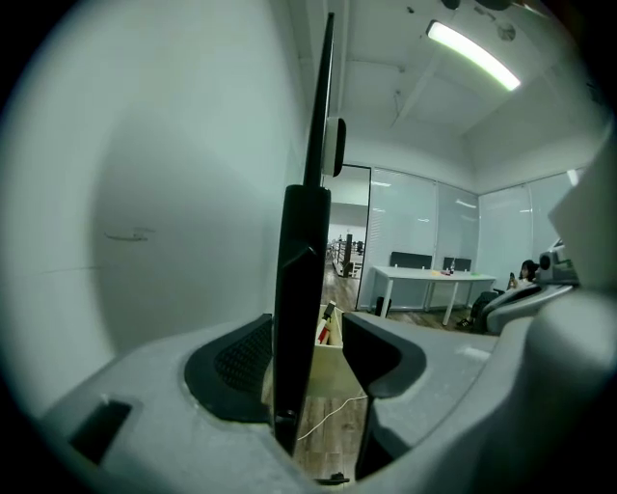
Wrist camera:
range to the point at column 351, row 115 - 6.9 ft
point-to-point distance the point at column 400, row 309–the point at column 351, row 115 - 11.6 ft
camera-to-point at column 388, row 192 distance - 6.9 ft
camera range to the point at column 423, row 303 - 6.6 ft
Distance (the point at column 388, row 192, the point at column 330, row 119) - 7.6 ft
the point at column 387, row 185 camera range - 6.9 ft
camera-to-point at column 400, row 309 distance - 6.8 ft
